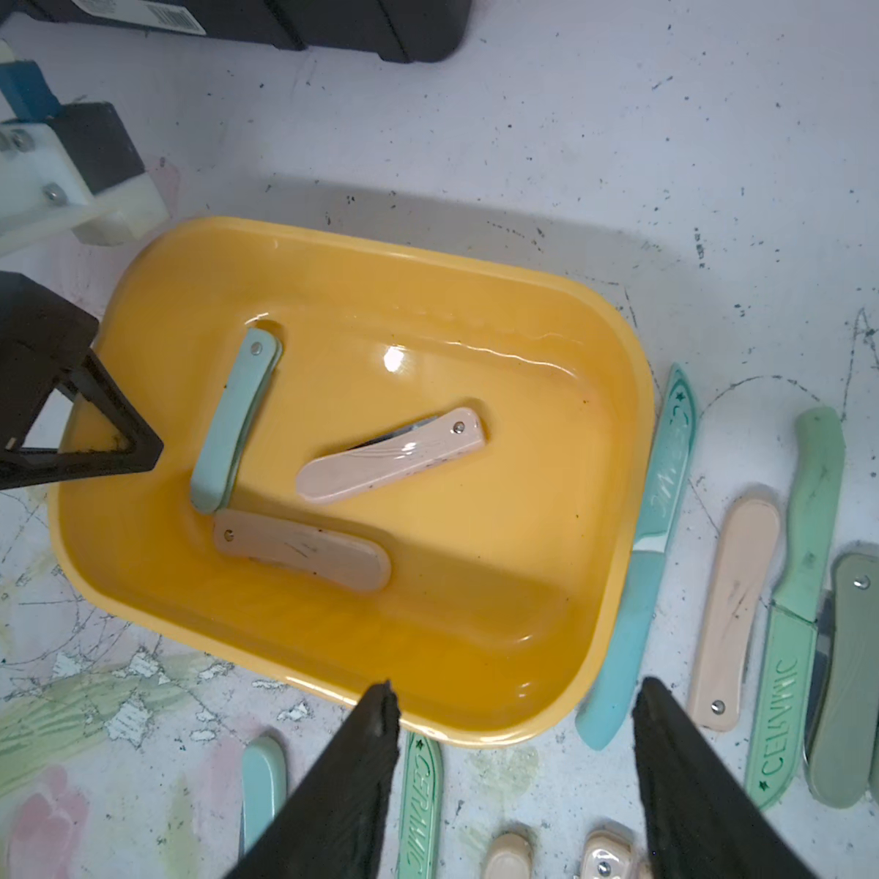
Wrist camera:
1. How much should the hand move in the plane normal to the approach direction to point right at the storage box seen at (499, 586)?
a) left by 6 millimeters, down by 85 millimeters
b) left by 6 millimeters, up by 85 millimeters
a) left by 6 millimeters, down by 85 millimeters
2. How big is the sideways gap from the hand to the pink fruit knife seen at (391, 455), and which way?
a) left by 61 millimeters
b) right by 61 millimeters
a) left by 61 millimeters
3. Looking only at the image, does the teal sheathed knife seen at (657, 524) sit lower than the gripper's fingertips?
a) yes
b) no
b) no
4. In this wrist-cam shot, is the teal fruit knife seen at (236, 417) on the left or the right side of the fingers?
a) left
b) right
a) left
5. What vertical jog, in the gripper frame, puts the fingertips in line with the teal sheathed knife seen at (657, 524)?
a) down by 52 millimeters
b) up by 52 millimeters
a) down by 52 millimeters
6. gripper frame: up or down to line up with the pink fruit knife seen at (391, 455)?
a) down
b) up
a) down
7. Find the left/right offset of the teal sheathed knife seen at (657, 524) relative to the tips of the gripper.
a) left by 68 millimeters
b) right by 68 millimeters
b) right by 68 millimeters
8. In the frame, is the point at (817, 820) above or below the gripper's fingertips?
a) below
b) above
a) below
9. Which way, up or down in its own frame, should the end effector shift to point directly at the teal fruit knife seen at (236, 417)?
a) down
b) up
a) down
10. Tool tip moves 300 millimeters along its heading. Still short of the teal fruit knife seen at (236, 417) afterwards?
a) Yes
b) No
b) No
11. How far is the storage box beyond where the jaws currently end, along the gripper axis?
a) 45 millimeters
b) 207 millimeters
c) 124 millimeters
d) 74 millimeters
c) 124 millimeters
